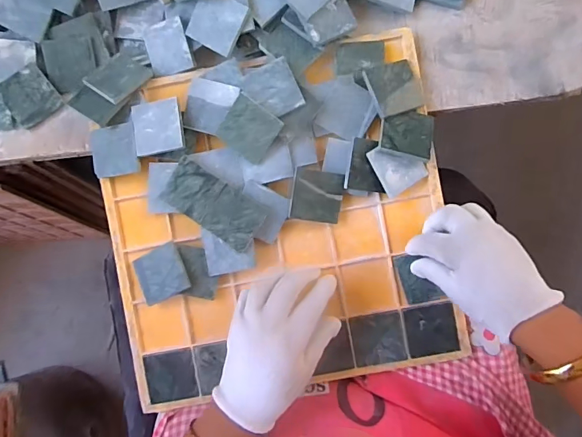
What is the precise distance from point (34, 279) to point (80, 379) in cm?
23.7

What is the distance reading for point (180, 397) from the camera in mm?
431

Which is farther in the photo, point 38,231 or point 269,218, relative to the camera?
point 38,231

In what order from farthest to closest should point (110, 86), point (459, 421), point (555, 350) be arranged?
point (110, 86) → point (459, 421) → point (555, 350)

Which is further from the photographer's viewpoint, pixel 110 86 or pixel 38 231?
pixel 38 231

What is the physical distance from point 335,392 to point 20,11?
1.612 ft

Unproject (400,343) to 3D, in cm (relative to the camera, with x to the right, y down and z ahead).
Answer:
(10.7, 12.2, 42.2)

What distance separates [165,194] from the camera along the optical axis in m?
0.424

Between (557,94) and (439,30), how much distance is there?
0.129 metres

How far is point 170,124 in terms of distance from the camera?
41.6cm

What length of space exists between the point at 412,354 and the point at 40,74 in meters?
0.473

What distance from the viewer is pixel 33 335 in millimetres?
924

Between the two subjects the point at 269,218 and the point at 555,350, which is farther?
the point at 269,218

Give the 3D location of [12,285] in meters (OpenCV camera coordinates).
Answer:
(-0.593, 0.143, 0.922)

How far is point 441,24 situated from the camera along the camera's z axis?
436 millimetres

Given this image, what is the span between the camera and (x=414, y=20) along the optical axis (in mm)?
440

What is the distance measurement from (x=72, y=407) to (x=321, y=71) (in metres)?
0.691

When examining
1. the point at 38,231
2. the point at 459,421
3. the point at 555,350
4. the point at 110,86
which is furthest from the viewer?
the point at 38,231

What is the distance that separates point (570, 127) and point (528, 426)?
0.696 m

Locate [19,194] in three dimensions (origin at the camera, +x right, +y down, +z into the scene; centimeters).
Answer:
(-40.2, -3.6, 64.3)

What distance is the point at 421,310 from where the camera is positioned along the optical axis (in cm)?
42.1

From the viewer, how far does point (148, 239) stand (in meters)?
0.456

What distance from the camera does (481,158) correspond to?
0.886m
